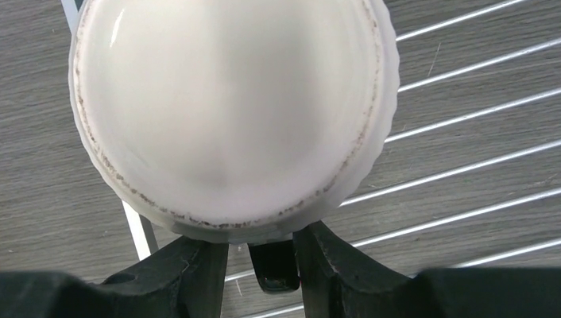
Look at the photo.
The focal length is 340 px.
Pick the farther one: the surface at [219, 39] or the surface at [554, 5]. Between the surface at [219, 39] and the surface at [554, 5], the one lying at greater depth is the surface at [554, 5].
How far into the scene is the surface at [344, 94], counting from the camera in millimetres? The surface at [344, 94] appears at a camera distance of 88 millimetres.
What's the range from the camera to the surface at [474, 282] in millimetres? The surface at [474, 282] has a depth from the camera of 34 millimetres.
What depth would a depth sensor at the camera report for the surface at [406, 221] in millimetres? Relative to the camera, the surface at [406, 221] sits at a depth of 218 millimetres.
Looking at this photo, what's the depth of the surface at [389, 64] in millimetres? The estimated depth of the surface at [389, 64] from the camera is 87 millimetres.
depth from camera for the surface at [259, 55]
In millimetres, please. The surface at [259, 55] has a depth from the camera of 93 millimetres.
